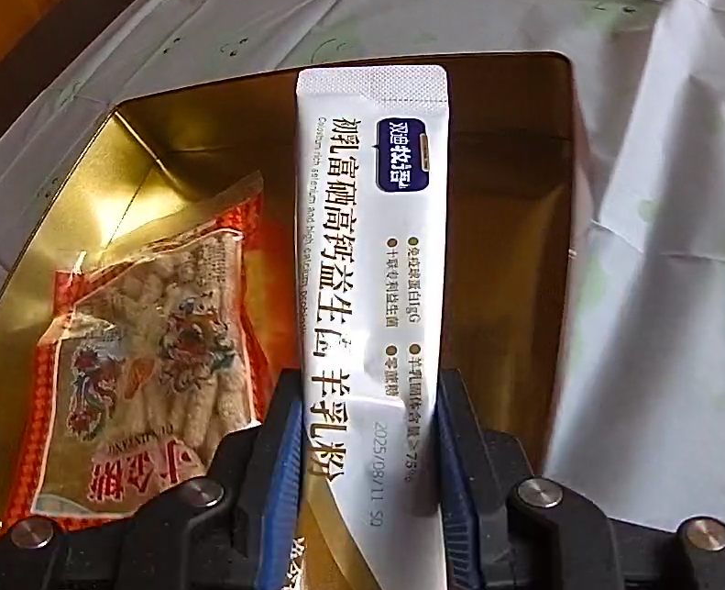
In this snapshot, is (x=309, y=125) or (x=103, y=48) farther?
(x=103, y=48)

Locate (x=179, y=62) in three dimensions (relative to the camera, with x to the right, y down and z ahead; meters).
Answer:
(-0.154, -0.190, 0.423)

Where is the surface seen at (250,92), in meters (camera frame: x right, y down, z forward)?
(-0.061, -0.109, 0.287)

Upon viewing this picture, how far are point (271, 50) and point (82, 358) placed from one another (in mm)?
252

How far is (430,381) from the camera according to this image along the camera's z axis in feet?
0.37

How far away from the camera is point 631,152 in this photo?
22.9 cm

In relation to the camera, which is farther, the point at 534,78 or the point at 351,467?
the point at 534,78

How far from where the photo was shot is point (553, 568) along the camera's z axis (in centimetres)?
6.6

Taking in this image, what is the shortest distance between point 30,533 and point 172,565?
2.4 cm

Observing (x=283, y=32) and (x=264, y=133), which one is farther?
(x=283, y=32)

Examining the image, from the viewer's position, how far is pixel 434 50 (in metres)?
0.31

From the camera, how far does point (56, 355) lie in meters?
0.27

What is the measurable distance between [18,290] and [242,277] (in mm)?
139

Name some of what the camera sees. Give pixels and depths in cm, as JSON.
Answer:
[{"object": "white sachet", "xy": [372, 292], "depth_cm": 11.6}, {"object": "gold box", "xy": [161, 154], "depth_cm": 35.0}, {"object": "red cracker pack", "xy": [143, 374], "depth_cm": 24.7}]

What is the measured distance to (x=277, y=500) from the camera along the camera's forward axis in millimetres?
85

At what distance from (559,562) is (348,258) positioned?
7.4cm

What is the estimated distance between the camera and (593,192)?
22.8cm

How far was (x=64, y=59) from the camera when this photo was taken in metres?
0.56
